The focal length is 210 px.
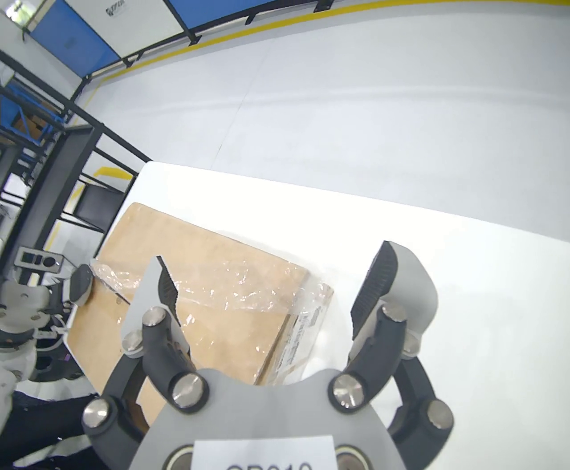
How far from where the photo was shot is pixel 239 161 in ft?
4.312

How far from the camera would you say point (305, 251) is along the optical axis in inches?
14.28

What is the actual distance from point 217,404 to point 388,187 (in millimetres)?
1045

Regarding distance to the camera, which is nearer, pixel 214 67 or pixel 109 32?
pixel 214 67

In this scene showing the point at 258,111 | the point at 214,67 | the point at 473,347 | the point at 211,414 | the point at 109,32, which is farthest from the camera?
the point at 109,32

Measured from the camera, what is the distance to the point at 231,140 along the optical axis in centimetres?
140.1

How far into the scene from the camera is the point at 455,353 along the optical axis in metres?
0.252

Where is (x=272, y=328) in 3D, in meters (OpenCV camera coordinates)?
(-0.007, 0.078, 0.185)

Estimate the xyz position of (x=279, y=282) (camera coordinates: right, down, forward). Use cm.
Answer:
(-0.1, 4.1, 19.4)

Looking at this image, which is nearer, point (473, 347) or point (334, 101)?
point (473, 347)

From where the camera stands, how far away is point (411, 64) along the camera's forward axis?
42.77 inches

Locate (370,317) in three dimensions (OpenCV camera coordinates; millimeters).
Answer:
(32, 29, 77)

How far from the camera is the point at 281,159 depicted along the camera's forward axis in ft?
3.939

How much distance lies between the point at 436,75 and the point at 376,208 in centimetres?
123.0

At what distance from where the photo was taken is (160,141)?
5.616ft

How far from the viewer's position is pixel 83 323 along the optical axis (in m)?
0.292

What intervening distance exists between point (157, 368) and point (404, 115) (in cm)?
131.8

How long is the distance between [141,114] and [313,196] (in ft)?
8.049

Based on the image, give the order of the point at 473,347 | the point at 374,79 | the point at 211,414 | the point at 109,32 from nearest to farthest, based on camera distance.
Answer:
the point at 211,414 → the point at 473,347 → the point at 374,79 → the point at 109,32

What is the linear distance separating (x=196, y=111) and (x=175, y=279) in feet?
6.136

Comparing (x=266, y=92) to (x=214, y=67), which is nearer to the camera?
(x=266, y=92)

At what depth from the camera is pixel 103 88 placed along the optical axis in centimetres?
274.7

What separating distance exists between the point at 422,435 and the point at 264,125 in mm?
1506
